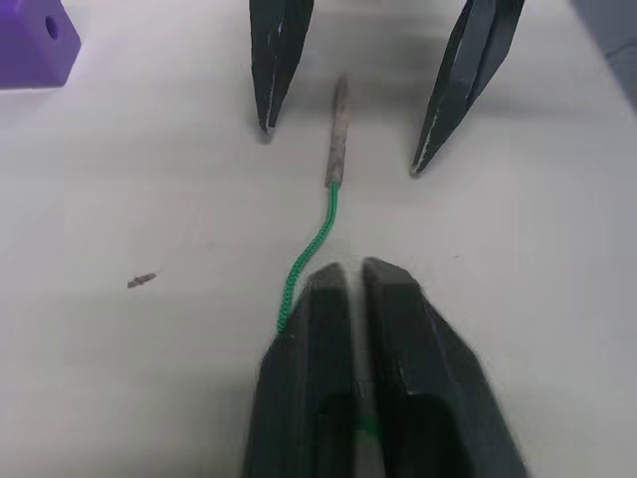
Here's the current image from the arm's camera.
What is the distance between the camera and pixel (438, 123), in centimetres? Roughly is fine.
Pixel (438, 123) lies at roughly 11 cm from the camera.
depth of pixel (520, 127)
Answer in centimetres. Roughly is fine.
In camera coordinates, pixel (520, 127) has a depth of 13 cm.
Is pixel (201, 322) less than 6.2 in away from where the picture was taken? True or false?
True.
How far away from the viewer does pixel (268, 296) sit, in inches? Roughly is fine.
The z-distance from the camera to pixel (268, 296) is 4 in.
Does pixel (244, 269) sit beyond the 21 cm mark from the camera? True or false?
False.
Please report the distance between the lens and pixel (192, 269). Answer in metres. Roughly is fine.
In this image, the depth of pixel (192, 269) is roughly 0.10 m.
